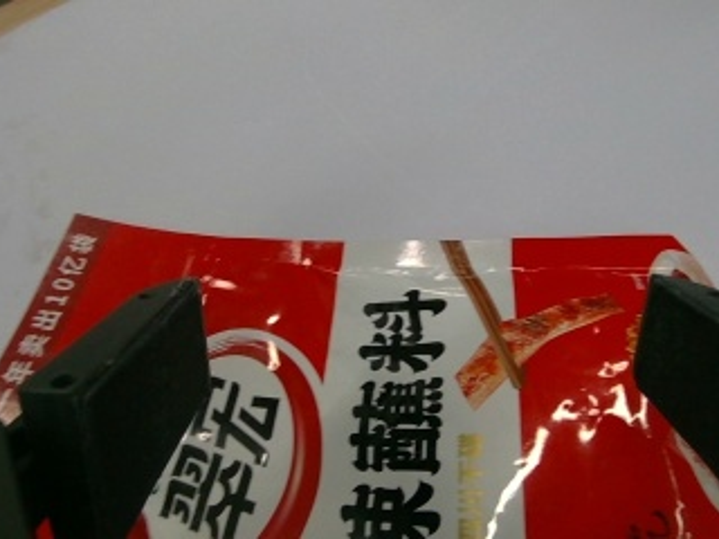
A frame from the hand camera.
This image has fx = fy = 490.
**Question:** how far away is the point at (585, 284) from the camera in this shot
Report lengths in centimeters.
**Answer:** It's about 14.6 cm away.

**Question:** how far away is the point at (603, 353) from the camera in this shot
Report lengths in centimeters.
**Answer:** It's about 13.0 cm away.

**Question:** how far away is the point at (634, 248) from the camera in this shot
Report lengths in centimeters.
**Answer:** It's about 15.1 cm away.

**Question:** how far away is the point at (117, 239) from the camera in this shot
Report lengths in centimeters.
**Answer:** It's about 18.0 cm away.

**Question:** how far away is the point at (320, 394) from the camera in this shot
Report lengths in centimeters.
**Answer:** It's about 14.9 cm away.

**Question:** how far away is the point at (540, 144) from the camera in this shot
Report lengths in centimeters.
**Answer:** It's about 19.6 cm away.

